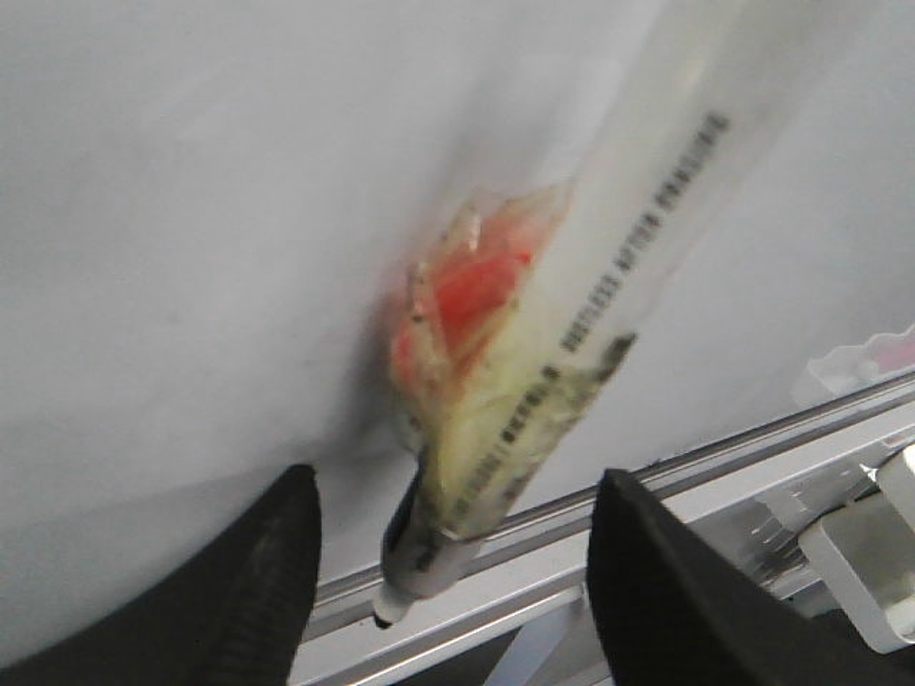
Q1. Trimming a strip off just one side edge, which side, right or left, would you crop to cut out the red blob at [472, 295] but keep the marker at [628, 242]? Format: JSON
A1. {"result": "left"}

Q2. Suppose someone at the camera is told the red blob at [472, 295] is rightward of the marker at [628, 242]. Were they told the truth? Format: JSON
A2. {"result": "no"}

